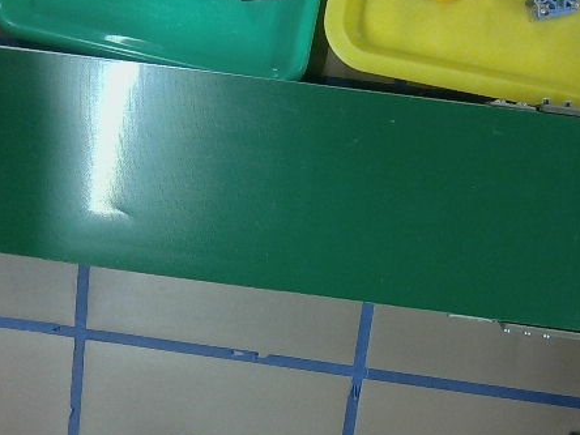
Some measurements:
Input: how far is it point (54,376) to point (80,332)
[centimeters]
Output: 5.0 cm
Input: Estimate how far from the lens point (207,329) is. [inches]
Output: 20.8 in
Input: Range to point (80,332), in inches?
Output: 21.4 in
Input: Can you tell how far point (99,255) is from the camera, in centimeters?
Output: 45.5 cm
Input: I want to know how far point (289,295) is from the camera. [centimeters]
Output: 51.4 cm
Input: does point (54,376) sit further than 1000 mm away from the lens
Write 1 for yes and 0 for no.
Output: 0
